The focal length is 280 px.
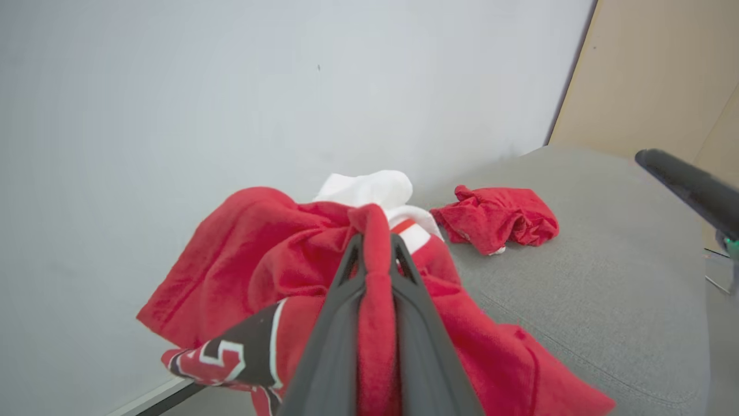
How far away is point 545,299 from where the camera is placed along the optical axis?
40.4 cm

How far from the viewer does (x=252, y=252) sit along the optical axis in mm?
131

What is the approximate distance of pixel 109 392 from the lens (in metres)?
0.457

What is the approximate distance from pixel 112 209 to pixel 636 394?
70.1cm

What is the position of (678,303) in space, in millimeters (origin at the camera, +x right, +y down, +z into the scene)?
(458, 125, 394)

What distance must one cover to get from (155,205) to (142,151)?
79 mm

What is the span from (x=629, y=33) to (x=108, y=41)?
5.321 ft

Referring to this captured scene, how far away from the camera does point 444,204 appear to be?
0.610 metres

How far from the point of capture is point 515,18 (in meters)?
0.820

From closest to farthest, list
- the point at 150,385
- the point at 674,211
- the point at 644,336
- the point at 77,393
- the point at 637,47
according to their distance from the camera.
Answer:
the point at 644,336 → the point at 77,393 → the point at 150,385 → the point at 674,211 → the point at 637,47

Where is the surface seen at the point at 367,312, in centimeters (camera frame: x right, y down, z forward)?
(-0.1, 2.5, 7.5)

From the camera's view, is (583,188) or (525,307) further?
(583,188)

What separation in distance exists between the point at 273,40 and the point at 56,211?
1.208 ft

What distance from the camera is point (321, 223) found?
0.123 meters

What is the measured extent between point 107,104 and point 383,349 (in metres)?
0.439

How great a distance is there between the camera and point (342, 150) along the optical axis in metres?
0.598

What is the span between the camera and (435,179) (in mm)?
893

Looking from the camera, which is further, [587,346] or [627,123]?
[627,123]

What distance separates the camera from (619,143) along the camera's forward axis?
3.920 ft

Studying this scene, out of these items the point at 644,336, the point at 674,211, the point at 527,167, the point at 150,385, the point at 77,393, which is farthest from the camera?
the point at 527,167

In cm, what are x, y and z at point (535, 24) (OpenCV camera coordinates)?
(55.3, -65.4, 91.5)

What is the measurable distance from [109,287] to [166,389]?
262mm

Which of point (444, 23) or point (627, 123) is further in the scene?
point (627, 123)
